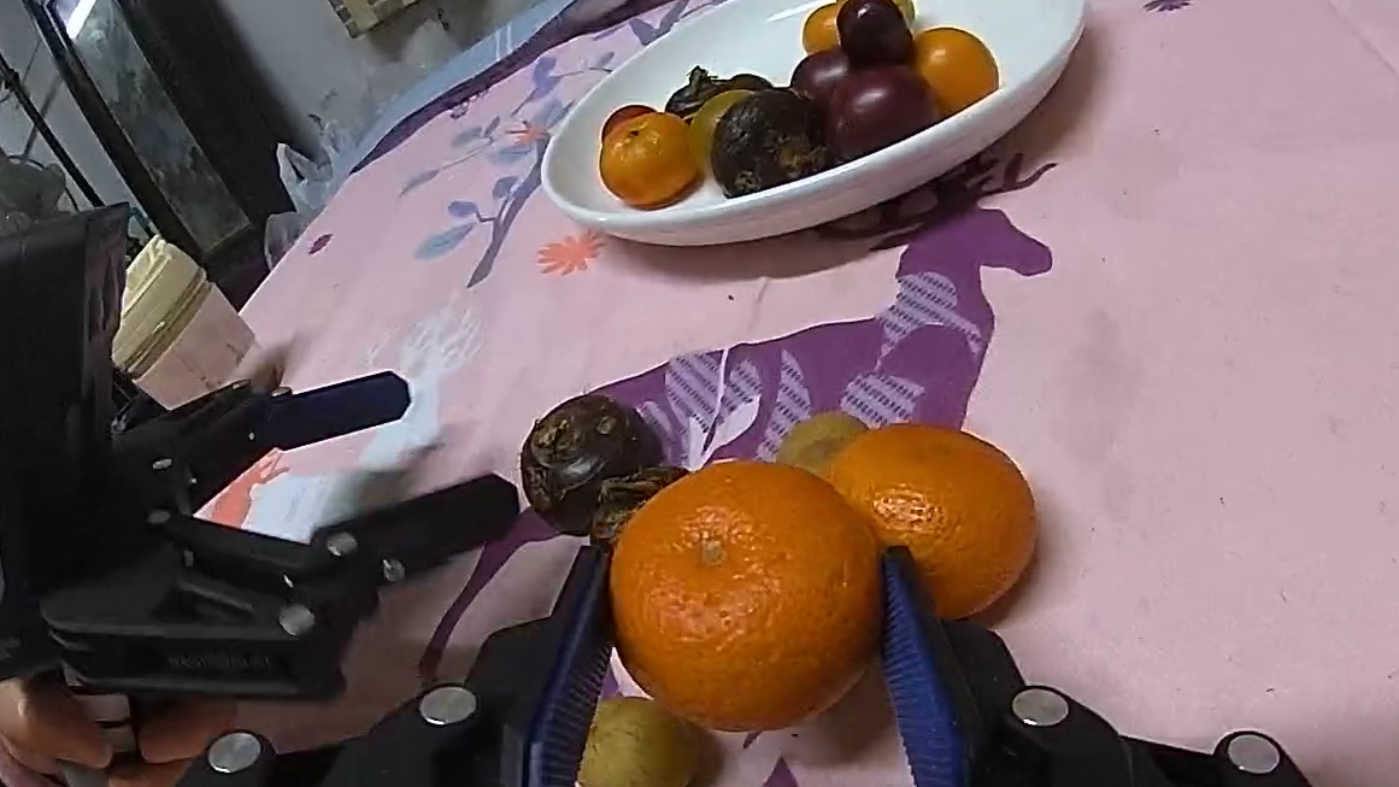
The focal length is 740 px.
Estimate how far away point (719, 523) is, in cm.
11.3
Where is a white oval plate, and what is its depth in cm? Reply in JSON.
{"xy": [1020, 0], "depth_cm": 29.6}
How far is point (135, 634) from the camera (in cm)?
10.6
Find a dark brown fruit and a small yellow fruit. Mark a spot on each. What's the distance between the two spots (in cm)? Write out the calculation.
Dark brown fruit: pixel (592, 441), depth ≈ 20.6 cm
Small yellow fruit: pixel (638, 762), depth ≈ 13.1 cm
Difference in the image plane ≈ 6.1 cm
Depth difference = 20.6 - 13.1 = 7.5 cm
Total distance = √(difference in the image plane² + depth difference²) = √(6.1² + 7.5²) = 9.7 cm
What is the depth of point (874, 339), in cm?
21.2
